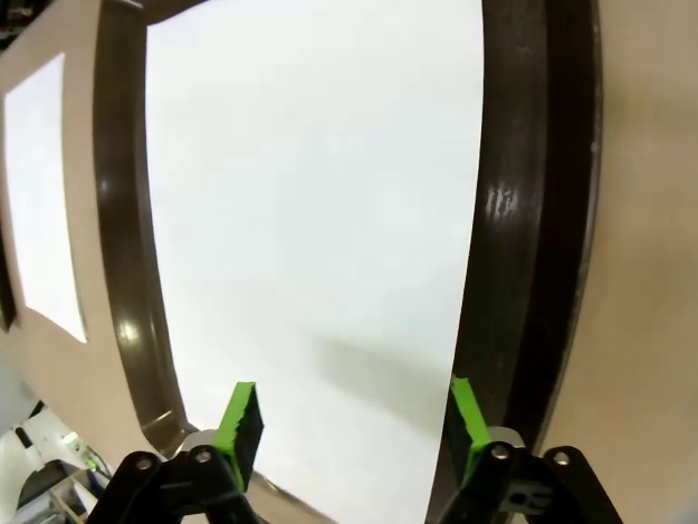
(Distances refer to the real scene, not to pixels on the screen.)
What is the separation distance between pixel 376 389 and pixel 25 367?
0.727m

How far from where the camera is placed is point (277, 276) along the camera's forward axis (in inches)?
8.22

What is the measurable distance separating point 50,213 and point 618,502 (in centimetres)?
52.4

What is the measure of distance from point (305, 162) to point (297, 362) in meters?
0.108

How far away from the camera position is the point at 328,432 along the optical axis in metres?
0.222

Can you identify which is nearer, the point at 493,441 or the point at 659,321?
the point at 493,441

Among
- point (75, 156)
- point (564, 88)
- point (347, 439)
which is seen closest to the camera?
point (564, 88)

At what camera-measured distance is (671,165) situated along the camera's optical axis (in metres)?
0.117

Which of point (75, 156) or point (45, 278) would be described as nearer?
point (75, 156)

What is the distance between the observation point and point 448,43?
14.1 centimetres

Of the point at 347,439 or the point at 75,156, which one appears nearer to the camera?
the point at 347,439

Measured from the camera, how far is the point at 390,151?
0.540ft

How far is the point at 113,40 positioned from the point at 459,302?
26.9 cm

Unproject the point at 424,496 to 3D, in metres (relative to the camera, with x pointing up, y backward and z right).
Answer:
(-0.134, -0.202, 0.044)

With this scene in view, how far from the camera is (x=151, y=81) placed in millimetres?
219

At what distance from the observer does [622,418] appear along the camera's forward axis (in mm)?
144

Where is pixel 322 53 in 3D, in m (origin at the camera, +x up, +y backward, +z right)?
(0.095, -0.167, -0.012)

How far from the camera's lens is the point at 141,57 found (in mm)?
219

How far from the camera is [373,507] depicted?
224 mm

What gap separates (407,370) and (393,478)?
0.251 feet

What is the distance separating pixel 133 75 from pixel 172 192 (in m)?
0.090

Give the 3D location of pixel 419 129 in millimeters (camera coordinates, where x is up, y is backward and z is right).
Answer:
(54, -156, 28)

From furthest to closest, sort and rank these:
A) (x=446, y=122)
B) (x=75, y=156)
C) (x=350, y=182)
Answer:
(x=75, y=156) > (x=350, y=182) > (x=446, y=122)
